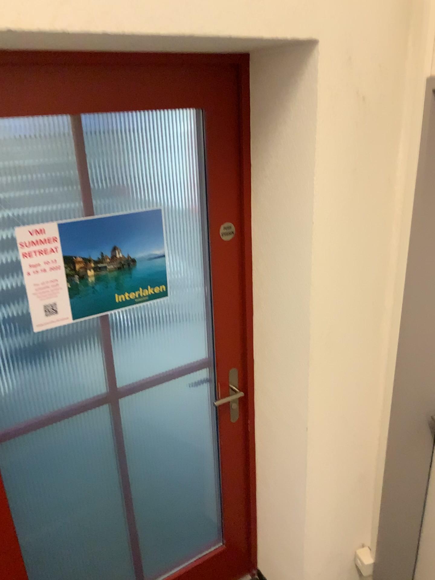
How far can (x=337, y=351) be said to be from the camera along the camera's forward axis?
5.09 feet

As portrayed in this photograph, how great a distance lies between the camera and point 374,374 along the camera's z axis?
1.65 m

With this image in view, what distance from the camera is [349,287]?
1492 mm

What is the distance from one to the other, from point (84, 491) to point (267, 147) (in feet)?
4.11

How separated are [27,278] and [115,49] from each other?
0.63m

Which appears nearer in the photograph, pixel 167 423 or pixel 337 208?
pixel 337 208

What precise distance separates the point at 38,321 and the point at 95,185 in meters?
1.07

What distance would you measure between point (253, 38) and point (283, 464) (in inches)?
54.0

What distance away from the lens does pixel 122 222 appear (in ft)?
4.62

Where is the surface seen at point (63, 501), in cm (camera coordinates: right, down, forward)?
(-50, 70, 156)

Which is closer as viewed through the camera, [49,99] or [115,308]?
[49,99]

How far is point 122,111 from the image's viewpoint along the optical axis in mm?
1278

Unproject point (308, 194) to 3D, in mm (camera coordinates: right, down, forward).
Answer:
(252, -244, 1326)

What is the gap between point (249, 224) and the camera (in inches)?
63.6

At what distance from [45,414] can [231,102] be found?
1.11 m

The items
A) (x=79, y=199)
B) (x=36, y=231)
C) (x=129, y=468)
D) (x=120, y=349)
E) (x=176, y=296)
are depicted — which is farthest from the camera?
(x=120, y=349)

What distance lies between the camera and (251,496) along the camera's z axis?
202 centimetres

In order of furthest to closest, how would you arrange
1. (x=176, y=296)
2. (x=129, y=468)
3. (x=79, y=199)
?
1. (x=176, y=296)
2. (x=129, y=468)
3. (x=79, y=199)

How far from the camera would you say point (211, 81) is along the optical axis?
1.40 meters

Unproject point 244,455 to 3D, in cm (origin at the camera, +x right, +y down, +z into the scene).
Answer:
(11, 69, 193)

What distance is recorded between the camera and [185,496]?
73.1 inches

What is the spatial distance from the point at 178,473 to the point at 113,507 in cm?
27

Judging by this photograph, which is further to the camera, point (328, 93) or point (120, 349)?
point (120, 349)
